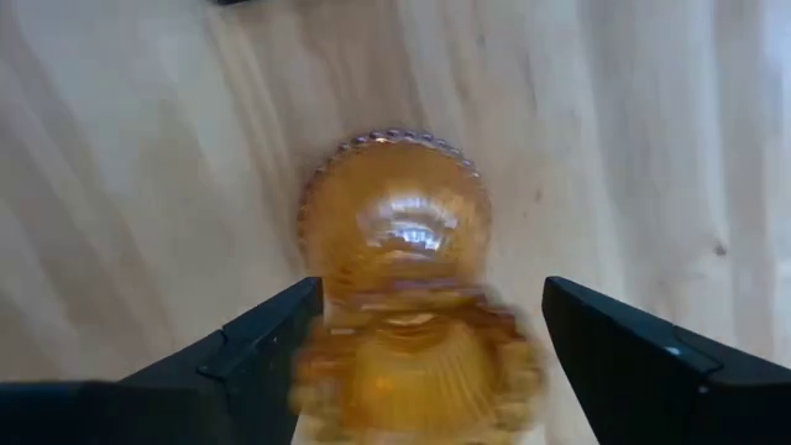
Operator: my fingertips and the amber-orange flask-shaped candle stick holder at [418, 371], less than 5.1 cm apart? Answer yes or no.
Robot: yes
